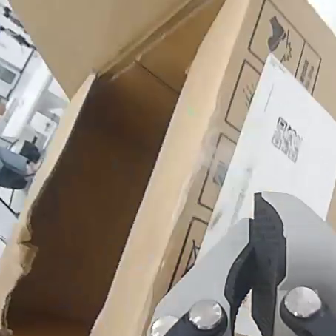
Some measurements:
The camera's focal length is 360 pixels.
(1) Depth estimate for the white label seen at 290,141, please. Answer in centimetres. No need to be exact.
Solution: 17
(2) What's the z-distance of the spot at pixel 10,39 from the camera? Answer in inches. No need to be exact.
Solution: 263
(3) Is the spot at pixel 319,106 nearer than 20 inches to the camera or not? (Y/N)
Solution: Y
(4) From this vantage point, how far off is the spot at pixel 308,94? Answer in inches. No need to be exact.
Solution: 7
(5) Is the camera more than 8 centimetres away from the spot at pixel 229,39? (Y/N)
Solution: Y
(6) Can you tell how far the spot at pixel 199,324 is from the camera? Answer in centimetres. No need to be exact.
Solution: 8
